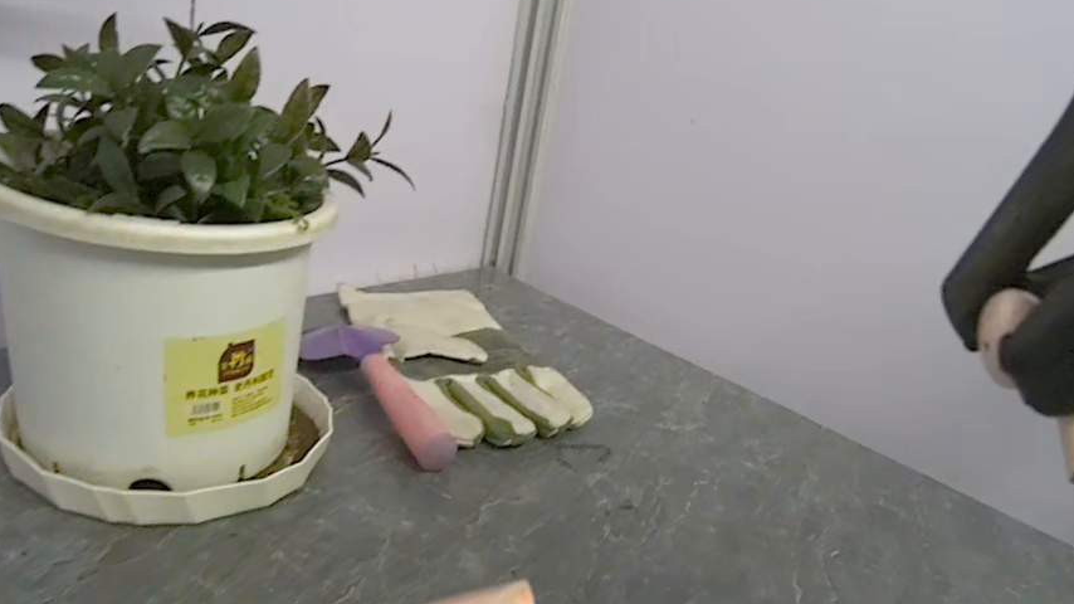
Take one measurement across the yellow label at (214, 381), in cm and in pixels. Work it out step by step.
True size ~ 5.6 cm
Opposite edges: (164, 389), (282, 371)
Size in the image = sqrt((282 - 164)**2 + (389 - 371)**2) = 119 px
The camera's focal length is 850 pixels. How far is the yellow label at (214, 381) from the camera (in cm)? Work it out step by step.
Depth = focal length * true size / size in the image = 850 * 5.6 / 119 = 40.0 cm
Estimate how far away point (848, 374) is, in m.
0.78
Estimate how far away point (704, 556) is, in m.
0.51
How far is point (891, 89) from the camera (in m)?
0.71
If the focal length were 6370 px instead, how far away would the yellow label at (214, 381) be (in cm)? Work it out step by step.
Depth = focal length * true size / size in the image = 6370 * 5.6 / 119 = 299.8 cm
